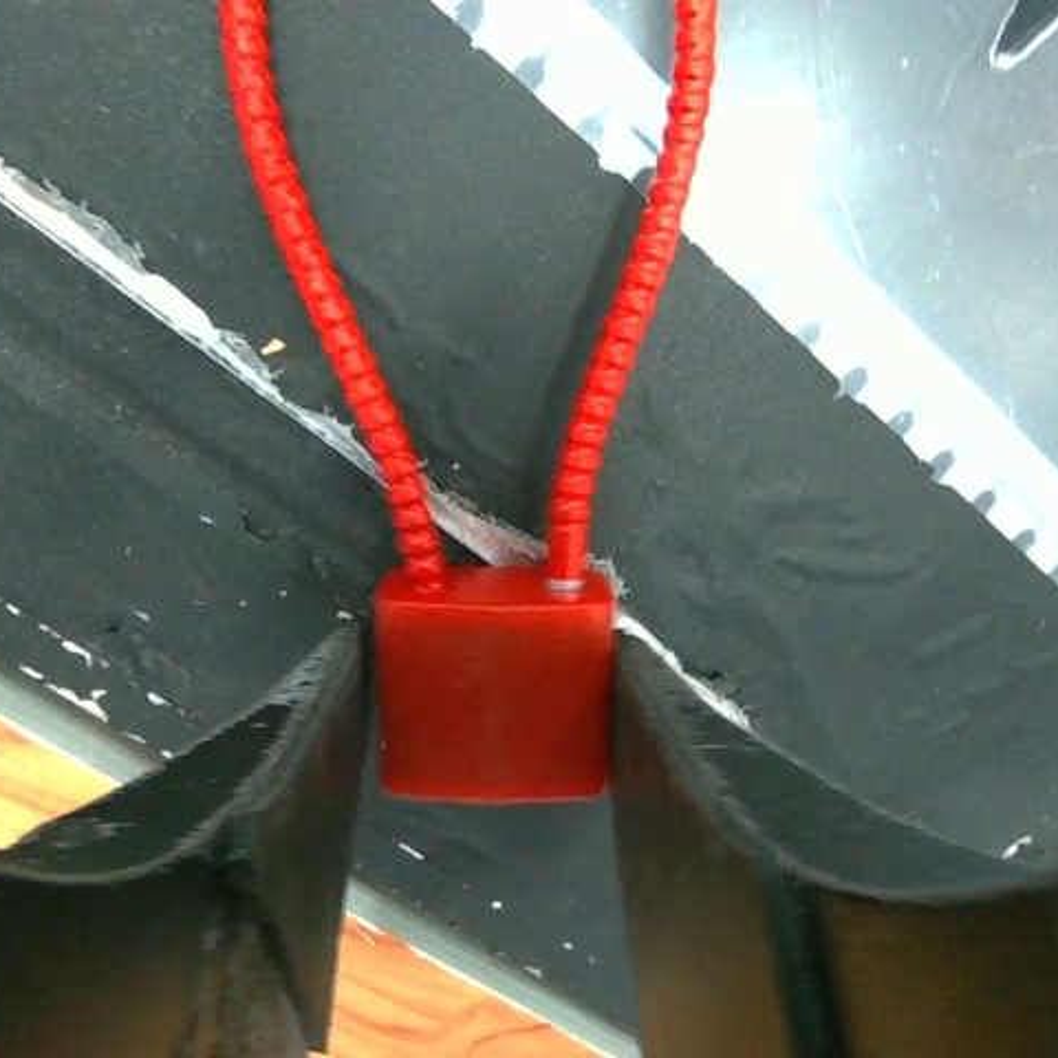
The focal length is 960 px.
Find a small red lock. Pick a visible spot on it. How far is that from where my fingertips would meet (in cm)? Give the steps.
Where the fingertips would meet: at (488, 649), depth ≈ 14.9 cm
Small red lock: at (490, 640), depth ≈ 13.2 cm
Ahead = object depth − fingertip depth = 13.2 − 14.9 = -1.7 cm
Right of the fingertips ≈ 0.0 cm
Down from the fingertips ≈ -0.3 cm
Total distance = √(ahead² + right² + down²) = √((-1.7)² + 0.0² + (-0.3)²) = 1.7 cm
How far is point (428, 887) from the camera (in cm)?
17.1
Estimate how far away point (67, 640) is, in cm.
14.8
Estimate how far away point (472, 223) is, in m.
0.13
